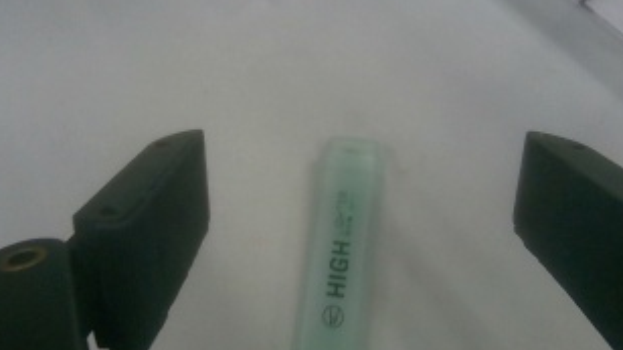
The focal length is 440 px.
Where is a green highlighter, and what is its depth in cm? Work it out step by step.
Pixel: (342, 264)
Opposite edges: (309, 252), (371, 257)
Apparent span = sqrt((371 - 309)^2 + (257 - 252)^2) = 62 px
Real span ≈ 2.2 cm
Depth = focal length * real span / apparent span = 440 * 2.2 / 62 = 15.6 cm
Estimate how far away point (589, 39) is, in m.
0.191
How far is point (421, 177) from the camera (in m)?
0.175
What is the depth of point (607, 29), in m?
0.192
